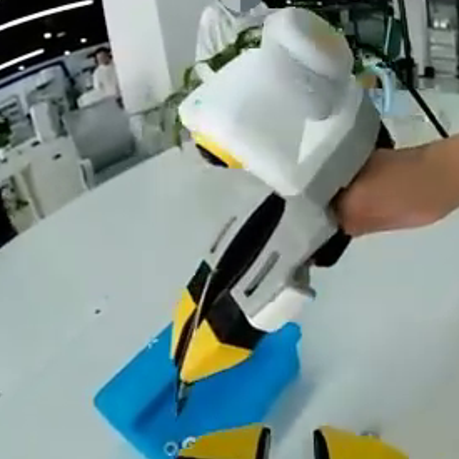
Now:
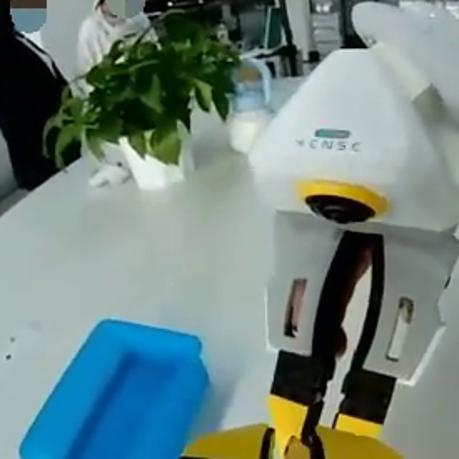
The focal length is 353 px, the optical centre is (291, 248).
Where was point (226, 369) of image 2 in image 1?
[317, 361]
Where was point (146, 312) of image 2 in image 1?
hidden
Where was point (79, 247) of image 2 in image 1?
[186, 223]
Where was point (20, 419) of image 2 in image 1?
[97, 371]
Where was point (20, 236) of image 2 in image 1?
[127, 202]
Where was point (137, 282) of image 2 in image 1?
hidden
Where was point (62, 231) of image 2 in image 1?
[171, 204]
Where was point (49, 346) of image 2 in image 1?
[142, 309]
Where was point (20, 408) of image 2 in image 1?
[100, 360]
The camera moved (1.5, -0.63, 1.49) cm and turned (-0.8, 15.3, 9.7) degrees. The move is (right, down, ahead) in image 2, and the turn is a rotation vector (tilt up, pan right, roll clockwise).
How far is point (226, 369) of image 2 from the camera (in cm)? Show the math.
Same point in image 1: (317, 361)
Lens distortion: too large to triangulate
Depth by eye ≈ 32.0 cm
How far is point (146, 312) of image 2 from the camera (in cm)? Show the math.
Same point in image 1: hidden, so can't triangulate
Depth by eye ≈ 38.9 cm
